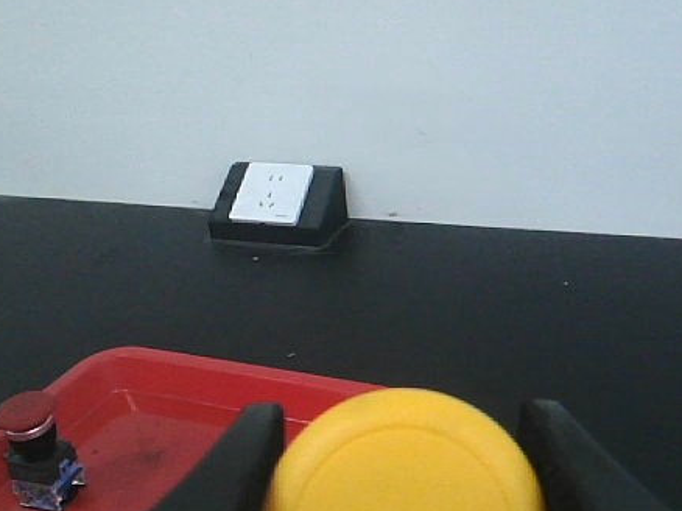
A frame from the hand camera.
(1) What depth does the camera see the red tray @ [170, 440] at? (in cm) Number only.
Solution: 59.4
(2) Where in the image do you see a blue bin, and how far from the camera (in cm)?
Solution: Not in view.
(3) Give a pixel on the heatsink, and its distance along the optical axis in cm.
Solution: Not visible.
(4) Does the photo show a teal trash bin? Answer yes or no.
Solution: No.
